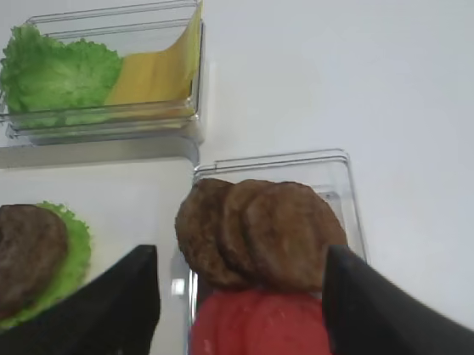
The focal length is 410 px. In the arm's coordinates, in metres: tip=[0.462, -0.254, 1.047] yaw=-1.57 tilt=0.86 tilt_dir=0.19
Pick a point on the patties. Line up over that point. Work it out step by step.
Patties: pixel (257, 229)
Spot straight below the gripper: (301, 348)
Gap right in the picture: about -0.024 m
Gap up in the picture: about 0.081 m
Picture right, in the arm's axes = (cos(yaw), sin(yaw)) = (cos(-1.57), sin(-1.57)) = (0.001, -1.000)
Picture up, in the arm's axes = (-sin(yaw), cos(yaw)) = (1.000, 0.001)
Move = gap right * picture right + gap up * picture up = -0.024 * (0.001, -1.000) + 0.081 * (1.000, 0.001) = (0.081, 0.024) m
Target = tip + move = (0.462, -0.254) + (0.081, 0.024) = (0.543, -0.230) m
Length of the move = sqrt(0.081^2 + 0.024^2) = 0.084 m
Already lined up (within 0.02 m)? 0.084 >= 0.02, so no
